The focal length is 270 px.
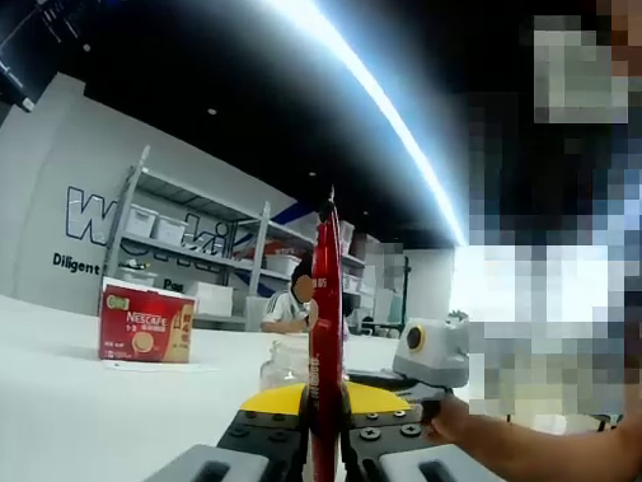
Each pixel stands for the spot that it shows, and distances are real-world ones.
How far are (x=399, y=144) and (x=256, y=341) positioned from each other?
258.4 cm

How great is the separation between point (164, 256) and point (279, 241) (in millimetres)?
1674

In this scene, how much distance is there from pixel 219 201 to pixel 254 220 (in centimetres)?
55.8

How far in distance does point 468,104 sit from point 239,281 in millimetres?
3257

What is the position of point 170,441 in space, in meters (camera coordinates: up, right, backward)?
(-0.243, -0.192, -0.224)

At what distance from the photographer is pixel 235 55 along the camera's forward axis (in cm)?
175.3

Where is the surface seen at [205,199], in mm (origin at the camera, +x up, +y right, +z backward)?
(429, -1147, -2480)

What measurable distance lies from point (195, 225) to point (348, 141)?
6.531ft

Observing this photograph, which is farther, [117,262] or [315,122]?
[315,122]

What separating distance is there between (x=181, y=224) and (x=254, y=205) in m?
1.499

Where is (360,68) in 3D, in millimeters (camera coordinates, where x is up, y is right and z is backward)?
(1233, 262, -1608)

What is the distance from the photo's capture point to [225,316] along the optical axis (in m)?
2.537

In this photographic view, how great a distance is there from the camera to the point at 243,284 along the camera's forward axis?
3304mm

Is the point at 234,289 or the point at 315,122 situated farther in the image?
the point at 234,289

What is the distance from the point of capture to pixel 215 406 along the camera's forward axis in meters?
0.374

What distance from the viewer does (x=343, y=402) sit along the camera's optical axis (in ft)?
0.285

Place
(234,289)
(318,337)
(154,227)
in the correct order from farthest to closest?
1. (234,289)
2. (154,227)
3. (318,337)

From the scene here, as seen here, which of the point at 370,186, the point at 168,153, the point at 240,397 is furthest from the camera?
the point at 370,186

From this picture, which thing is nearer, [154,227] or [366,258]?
[154,227]

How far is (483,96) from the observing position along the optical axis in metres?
1.863

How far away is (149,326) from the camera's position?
51.5cm

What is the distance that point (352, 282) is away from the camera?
458.6cm

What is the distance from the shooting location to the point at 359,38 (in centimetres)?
161.0
